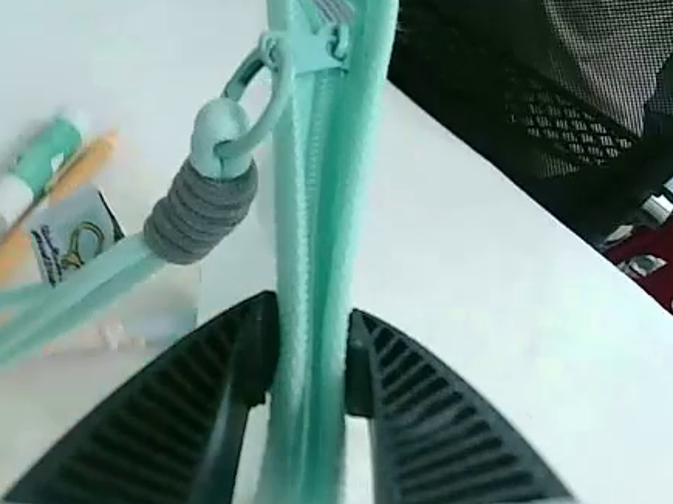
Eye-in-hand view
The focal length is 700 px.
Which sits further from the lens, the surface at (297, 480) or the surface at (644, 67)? the surface at (644, 67)
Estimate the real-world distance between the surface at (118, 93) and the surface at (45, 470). 13.5 inches
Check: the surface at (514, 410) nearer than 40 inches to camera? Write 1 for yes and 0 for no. 1
